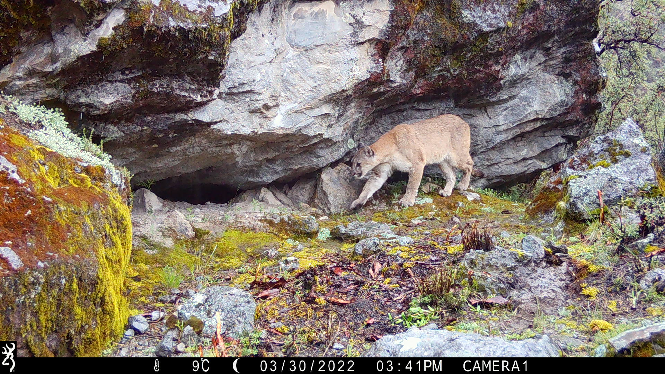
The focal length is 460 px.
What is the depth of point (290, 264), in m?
4.89
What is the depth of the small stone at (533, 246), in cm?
411.7
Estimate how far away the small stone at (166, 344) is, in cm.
300.2
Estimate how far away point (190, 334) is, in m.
3.12
